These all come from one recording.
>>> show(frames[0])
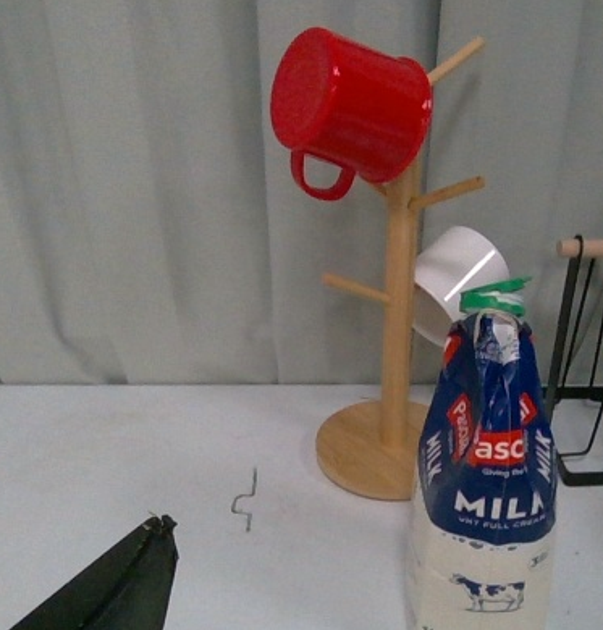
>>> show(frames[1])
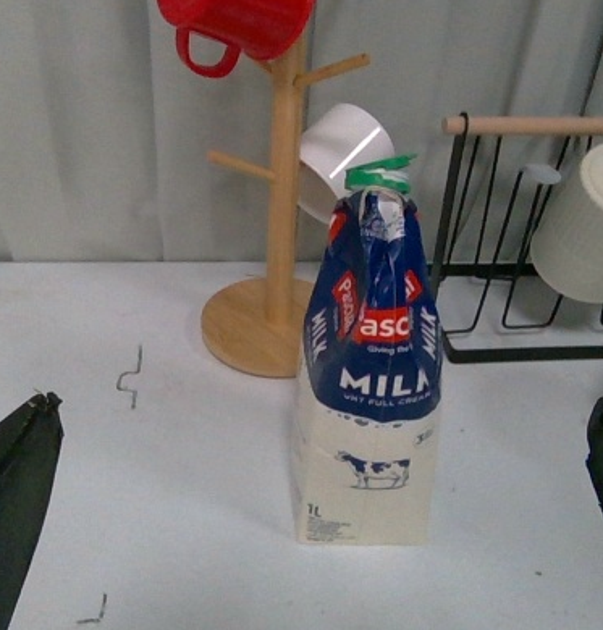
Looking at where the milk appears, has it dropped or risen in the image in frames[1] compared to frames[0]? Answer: risen
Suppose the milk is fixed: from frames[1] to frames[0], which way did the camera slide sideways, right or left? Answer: left
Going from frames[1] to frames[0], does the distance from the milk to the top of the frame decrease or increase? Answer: increase
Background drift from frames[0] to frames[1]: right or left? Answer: left
